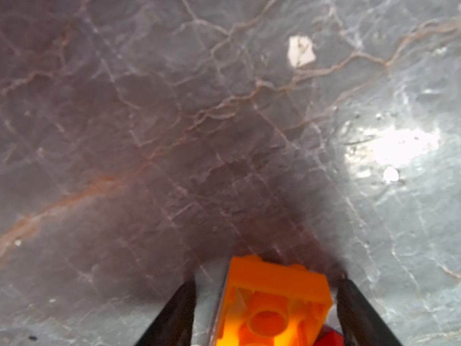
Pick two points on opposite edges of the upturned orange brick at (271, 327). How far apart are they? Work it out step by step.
Actual size: about 3.2 cm
Edge pixels: (216, 316), (316, 336)
Size in the image = sqrt((316 - 216)^2 + (336 - 316)^2) = 102 px
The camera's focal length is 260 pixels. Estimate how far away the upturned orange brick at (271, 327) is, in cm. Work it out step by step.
Depth = focal length * actual size / size in the image = 260 * 3.2 / 102 = 8.2 cm
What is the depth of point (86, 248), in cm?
8.8
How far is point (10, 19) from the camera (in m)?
0.063
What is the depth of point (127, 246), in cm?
8.8
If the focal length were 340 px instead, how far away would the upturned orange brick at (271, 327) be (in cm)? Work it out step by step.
Depth = focal length * actual size / size in the image = 340 * 3.2 / 102 = 10.7 cm
